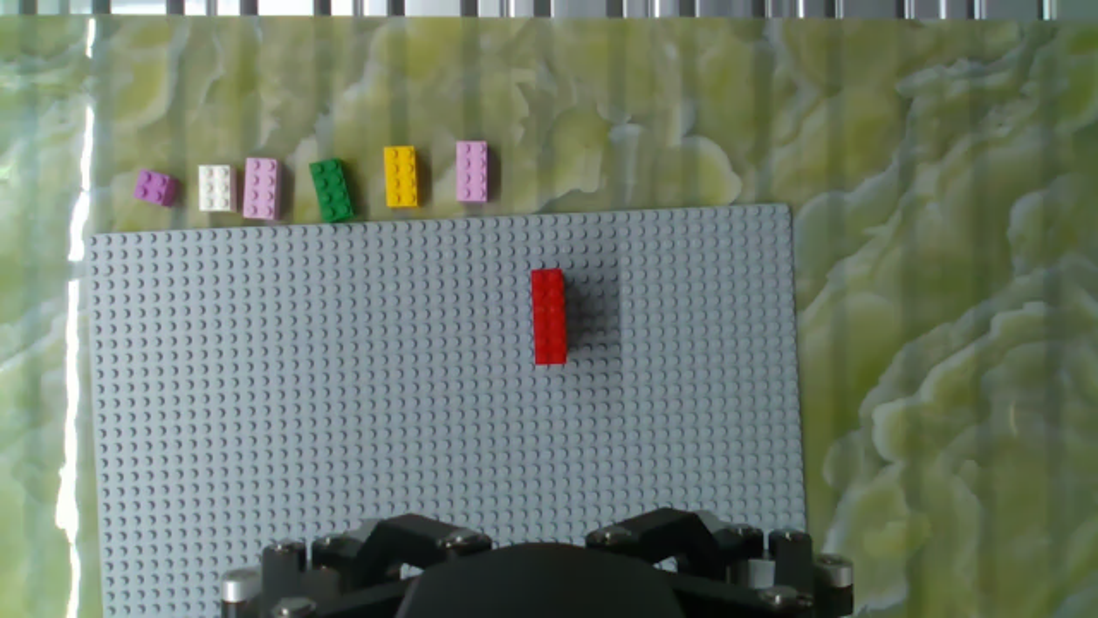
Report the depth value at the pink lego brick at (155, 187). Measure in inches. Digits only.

16.2

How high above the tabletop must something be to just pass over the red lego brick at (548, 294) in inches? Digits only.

1.8

